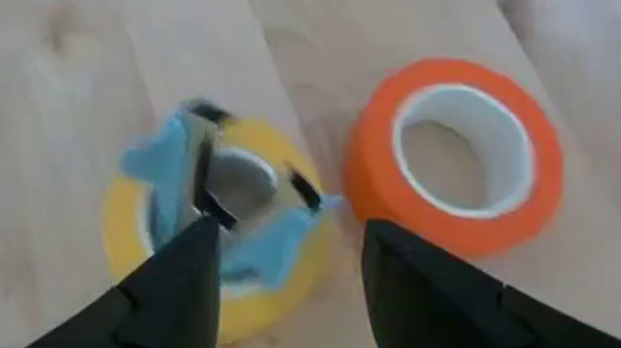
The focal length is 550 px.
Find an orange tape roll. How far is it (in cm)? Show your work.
Pixel: (447, 92)
Endpoints: (359, 120), (560, 193)
Span in pixels = √((560 - 359)² + (193 - 120)²) = 214 px
True span ≈ 6.1 cm
Depth = focal length · true span / span in pixels = 550 · 6.1 / 214 = 15.7 cm
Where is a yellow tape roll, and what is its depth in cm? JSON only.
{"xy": [252, 304], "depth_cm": 14.0}
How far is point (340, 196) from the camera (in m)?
0.178
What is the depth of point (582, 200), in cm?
18.4
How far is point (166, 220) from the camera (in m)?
0.139
